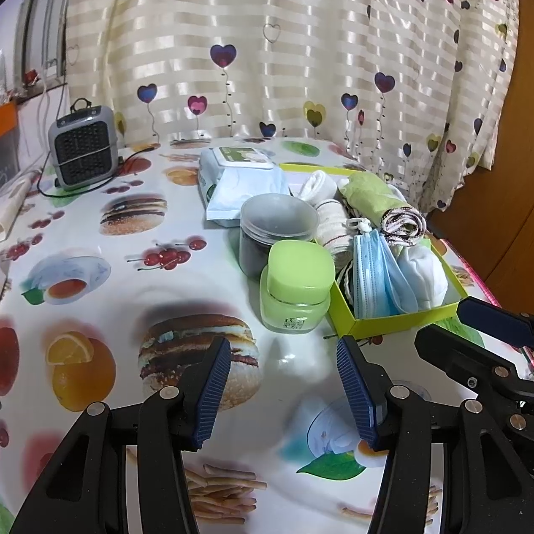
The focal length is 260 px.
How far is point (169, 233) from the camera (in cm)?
27.2
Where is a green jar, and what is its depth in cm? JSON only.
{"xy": [298, 278], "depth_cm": 17.1}
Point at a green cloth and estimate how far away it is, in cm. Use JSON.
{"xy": [366, 192], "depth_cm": 23.5}
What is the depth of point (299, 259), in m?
0.182
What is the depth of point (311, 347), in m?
0.203
